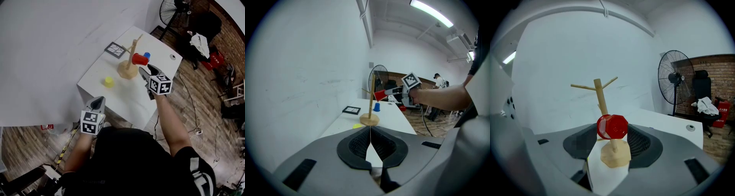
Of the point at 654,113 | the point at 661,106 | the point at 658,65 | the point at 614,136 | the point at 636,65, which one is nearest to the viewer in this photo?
the point at 614,136

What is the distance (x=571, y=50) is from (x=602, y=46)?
269 millimetres

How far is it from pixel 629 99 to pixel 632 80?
0.20 m

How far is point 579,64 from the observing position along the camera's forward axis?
0.37 meters

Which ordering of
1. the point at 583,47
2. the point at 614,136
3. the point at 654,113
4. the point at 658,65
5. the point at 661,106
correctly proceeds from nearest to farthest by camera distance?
the point at 614,136 → the point at 583,47 → the point at 654,113 → the point at 658,65 → the point at 661,106

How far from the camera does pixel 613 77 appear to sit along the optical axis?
49.0 centimetres

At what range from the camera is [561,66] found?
30.9cm

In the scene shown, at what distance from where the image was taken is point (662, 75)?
1.957 feet

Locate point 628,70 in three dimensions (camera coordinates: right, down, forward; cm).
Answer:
(16.4, -27.6, 56.0)

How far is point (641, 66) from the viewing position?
64.9cm

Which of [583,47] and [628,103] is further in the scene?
[628,103]

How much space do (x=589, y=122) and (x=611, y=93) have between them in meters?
0.29

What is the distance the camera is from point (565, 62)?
1.040ft

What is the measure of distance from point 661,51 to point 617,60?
1314 millimetres

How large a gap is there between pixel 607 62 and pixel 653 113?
616 mm

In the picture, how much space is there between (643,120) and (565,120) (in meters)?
0.60

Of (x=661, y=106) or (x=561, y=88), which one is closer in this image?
(x=561, y=88)

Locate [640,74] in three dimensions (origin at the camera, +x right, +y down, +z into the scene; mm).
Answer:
(334, -276, 641)

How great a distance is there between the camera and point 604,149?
25.6 cm

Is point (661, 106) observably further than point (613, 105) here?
Yes

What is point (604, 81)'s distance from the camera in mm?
460

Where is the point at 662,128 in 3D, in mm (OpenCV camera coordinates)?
(315, 199, 290)

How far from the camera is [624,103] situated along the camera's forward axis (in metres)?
0.56
